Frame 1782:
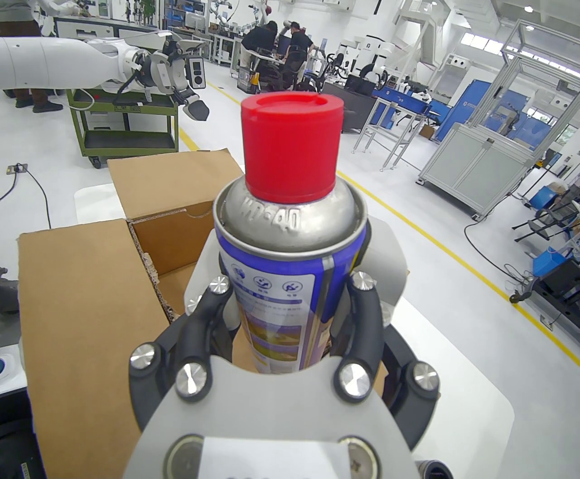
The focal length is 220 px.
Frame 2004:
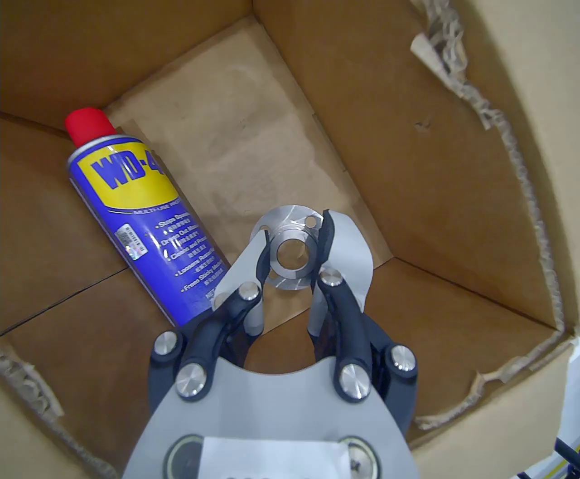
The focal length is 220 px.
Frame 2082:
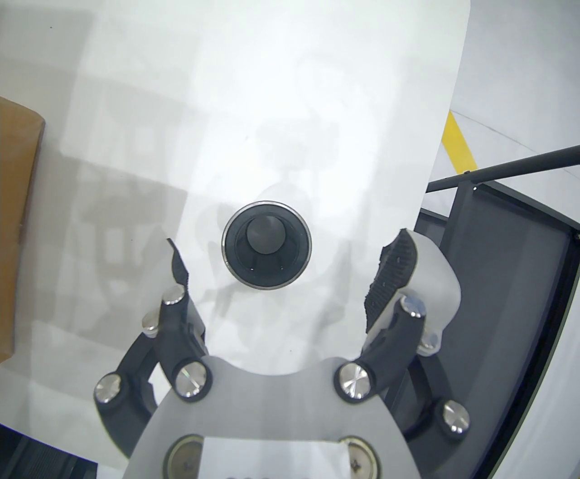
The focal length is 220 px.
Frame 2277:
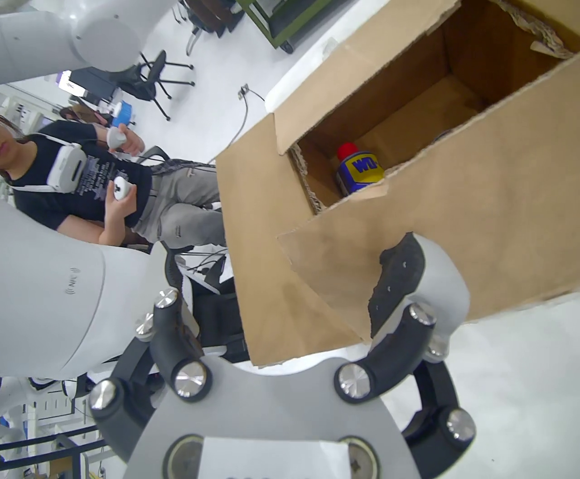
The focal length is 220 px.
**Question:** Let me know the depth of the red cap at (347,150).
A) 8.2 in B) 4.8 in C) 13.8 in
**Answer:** C

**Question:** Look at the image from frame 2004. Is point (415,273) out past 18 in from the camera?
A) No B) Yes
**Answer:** A

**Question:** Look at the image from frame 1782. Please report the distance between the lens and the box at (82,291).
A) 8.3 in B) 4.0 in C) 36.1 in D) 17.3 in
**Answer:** A

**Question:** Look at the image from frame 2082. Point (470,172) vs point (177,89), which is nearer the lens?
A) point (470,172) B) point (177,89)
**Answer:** B

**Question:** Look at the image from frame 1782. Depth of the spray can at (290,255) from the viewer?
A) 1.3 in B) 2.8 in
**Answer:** B

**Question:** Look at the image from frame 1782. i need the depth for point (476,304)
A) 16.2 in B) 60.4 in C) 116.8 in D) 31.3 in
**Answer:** B

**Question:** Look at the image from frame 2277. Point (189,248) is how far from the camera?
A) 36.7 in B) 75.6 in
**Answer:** A

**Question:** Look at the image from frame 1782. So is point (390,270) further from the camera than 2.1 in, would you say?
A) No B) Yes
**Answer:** B

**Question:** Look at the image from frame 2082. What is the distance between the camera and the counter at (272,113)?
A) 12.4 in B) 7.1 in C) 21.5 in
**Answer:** B

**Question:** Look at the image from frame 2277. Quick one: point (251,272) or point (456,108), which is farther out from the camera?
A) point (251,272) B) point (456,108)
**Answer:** B

